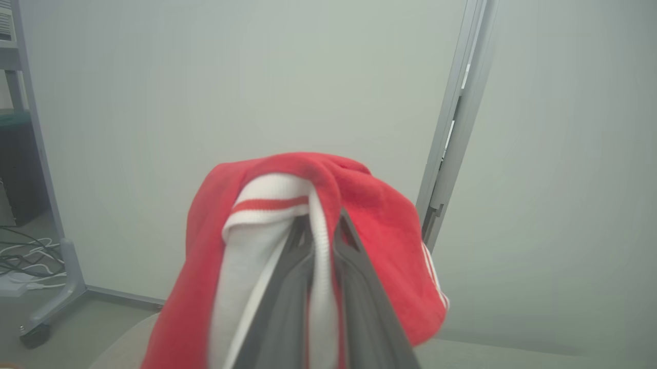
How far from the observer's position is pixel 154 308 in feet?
2.480

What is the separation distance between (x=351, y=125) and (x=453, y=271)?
1.530 ft

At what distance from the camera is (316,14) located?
478mm

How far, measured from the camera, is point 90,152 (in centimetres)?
61.1

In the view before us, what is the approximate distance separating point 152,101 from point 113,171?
223 millimetres

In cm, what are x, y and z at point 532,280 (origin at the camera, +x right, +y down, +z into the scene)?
(53.2, 22.2, 64.0)

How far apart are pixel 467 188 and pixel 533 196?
0.152 m

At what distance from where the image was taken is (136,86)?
0.548 m

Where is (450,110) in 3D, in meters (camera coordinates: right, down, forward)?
(0.257, -0.178, 0.523)

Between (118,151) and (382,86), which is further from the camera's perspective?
(118,151)

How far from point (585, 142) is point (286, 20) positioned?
0.677 meters

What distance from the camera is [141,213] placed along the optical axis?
659 mm

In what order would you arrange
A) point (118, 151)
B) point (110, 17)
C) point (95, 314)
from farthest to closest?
point (95, 314)
point (118, 151)
point (110, 17)

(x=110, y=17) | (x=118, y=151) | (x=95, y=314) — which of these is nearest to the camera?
(x=110, y=17)

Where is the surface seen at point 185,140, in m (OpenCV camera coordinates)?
(-0.336, -0.130, 0.581)

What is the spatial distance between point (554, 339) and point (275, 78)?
103.5 cm

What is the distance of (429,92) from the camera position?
20.12 inches

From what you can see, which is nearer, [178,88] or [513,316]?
[178,88]

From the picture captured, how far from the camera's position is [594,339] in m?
0.683

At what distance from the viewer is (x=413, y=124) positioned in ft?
1.753

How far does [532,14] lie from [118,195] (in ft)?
3.348

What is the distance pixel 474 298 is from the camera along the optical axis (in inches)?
26.80

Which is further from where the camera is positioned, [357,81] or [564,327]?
[564,327]
